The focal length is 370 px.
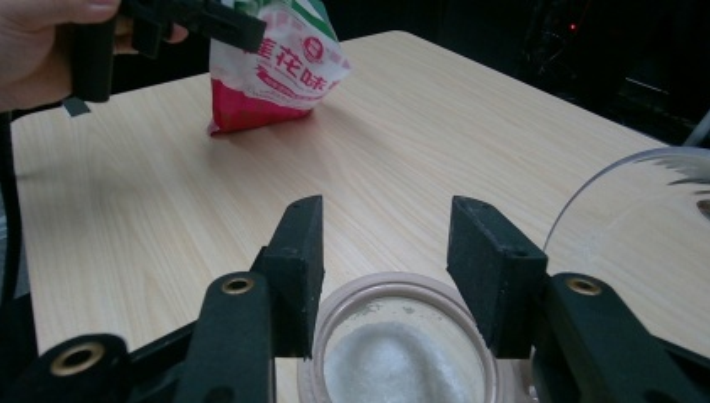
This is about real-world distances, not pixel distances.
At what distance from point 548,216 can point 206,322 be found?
0.335m

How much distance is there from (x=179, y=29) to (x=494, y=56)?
149.9cm

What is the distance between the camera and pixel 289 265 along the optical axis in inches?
2.86

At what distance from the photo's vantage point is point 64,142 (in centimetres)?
38.4

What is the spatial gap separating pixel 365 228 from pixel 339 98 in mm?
230

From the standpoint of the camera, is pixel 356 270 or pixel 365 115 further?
pixel 365 115

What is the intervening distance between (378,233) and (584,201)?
19.4 centimetres

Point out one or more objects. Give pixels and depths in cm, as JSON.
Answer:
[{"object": "jar", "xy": [403, 354], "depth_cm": 16.3}]

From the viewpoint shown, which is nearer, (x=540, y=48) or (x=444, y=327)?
(x=444, y=327)

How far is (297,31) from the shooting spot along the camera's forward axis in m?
0.292

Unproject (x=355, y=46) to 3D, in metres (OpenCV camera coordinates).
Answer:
(0.000, -0.259, 0.611)

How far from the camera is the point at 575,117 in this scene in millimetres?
465

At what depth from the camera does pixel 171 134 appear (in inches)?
15.84

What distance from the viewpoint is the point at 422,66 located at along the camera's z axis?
560 mm

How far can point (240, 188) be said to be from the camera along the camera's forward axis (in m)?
0.340

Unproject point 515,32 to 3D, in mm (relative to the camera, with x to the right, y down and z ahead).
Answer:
(622, -655, 1415)

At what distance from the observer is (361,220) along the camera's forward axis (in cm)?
31.6

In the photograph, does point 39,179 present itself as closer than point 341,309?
No
